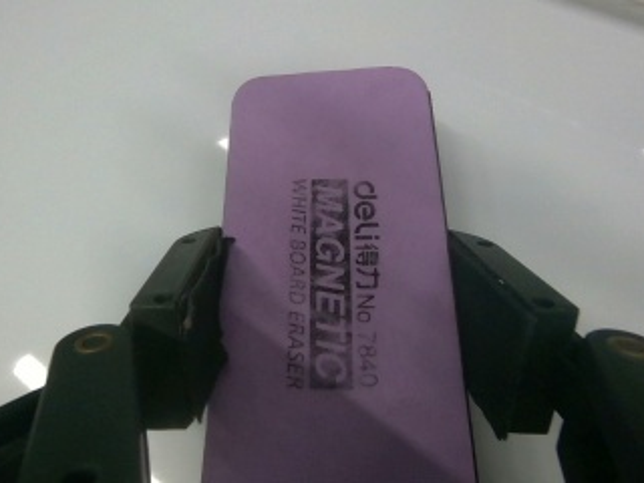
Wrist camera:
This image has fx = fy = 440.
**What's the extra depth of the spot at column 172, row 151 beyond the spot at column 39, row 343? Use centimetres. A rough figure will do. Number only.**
2

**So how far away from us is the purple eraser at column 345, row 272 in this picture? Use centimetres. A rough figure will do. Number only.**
8

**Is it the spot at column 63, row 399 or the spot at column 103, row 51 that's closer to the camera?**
spot at column 63, row 399

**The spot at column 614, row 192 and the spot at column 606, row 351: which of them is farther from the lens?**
spot at column 614, row 192

